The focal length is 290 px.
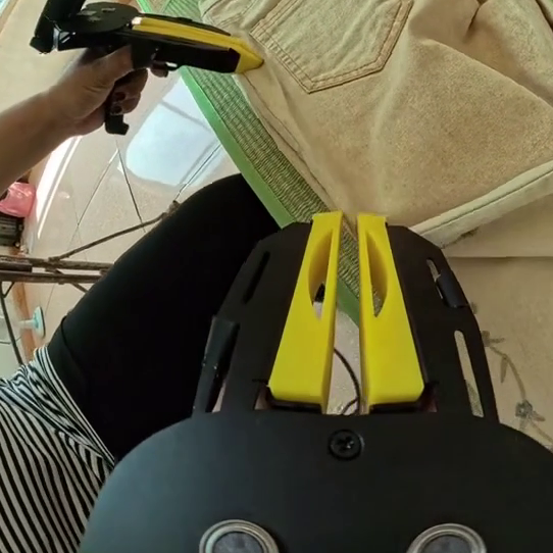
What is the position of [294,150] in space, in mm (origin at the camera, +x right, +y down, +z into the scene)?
(10, -87, 188)

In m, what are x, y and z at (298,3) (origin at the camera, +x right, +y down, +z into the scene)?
(0.004, -0.221, 0.169)

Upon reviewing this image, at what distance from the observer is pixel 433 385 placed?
0.196 feet

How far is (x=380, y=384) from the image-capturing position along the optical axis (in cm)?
6.3

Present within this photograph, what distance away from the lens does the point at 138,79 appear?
0.654ft

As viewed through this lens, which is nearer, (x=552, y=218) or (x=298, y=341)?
(x=298, y=341)

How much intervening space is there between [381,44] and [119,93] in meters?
0.218

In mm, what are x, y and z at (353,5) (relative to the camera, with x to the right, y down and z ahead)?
(46, -197, 145)

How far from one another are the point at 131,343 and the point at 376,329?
0.632 ft

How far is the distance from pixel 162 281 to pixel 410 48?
0.739 feet

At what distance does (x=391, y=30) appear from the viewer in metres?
0.136

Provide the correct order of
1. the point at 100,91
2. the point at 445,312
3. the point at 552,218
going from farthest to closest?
the point at 100,91, the point at 552,218, the point at 445,312

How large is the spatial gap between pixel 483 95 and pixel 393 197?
0.263 ft

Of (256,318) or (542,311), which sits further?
(542,311)

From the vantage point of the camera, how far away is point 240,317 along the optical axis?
0.081 meters

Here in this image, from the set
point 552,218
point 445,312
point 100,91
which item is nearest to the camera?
point 445,312

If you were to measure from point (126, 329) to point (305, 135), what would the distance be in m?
0.193

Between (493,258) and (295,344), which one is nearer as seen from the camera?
(295,344)

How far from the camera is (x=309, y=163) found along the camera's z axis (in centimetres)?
18.3

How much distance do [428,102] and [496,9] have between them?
0.092 metres

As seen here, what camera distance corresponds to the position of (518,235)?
12.2cm

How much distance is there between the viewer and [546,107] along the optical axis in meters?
0.088

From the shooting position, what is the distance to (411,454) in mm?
46
